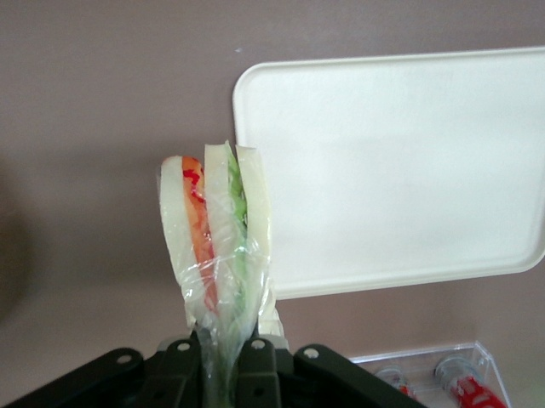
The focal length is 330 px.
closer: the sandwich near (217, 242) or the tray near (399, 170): The sandwich.
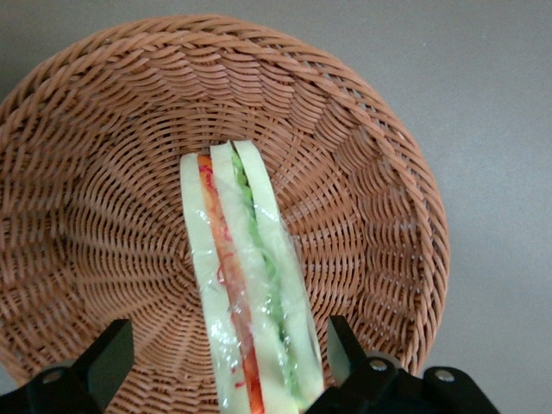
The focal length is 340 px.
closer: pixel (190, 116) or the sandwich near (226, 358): The sandwich near (226, 358).
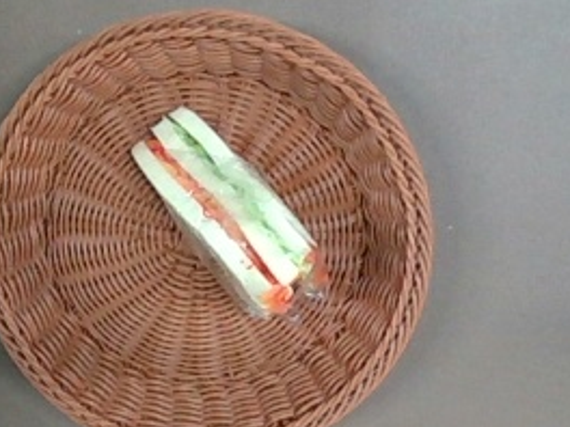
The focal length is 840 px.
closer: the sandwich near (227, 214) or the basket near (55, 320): The sandwich.
